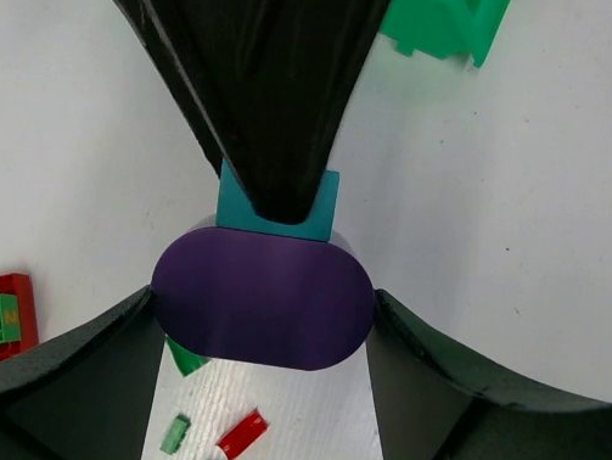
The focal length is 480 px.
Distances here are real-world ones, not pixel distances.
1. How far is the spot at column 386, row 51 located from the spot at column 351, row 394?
It comes to 26 cm.
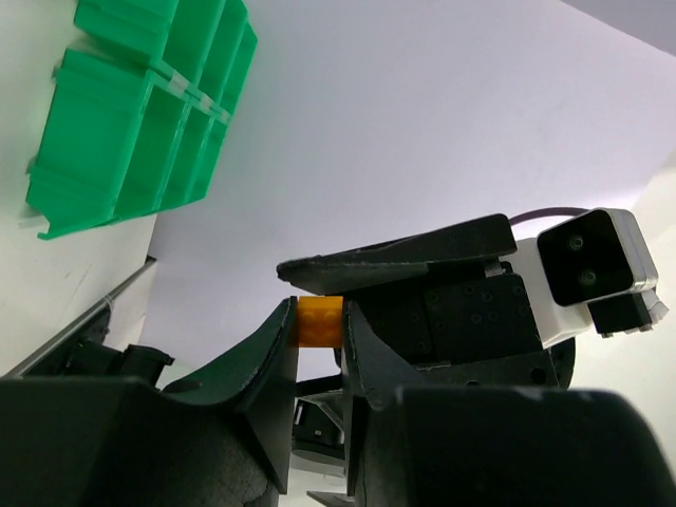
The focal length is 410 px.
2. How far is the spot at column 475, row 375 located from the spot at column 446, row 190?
It comes to 66 cm.
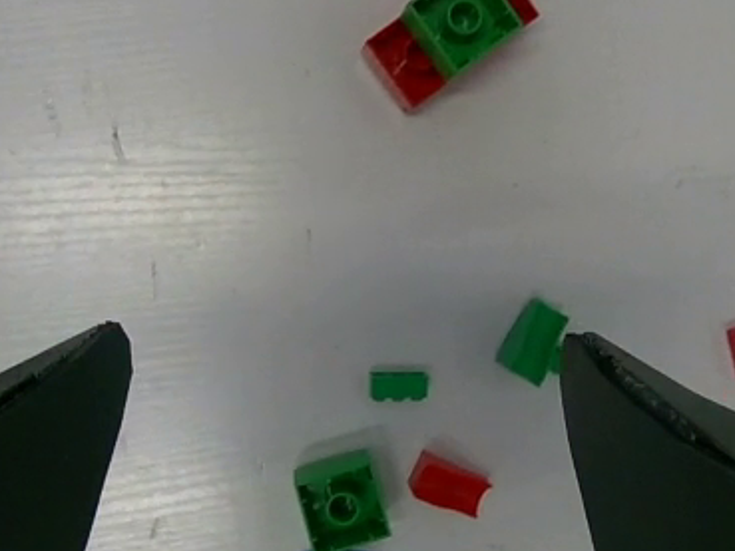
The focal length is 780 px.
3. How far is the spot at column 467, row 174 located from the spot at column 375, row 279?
It comes to 6 cm.
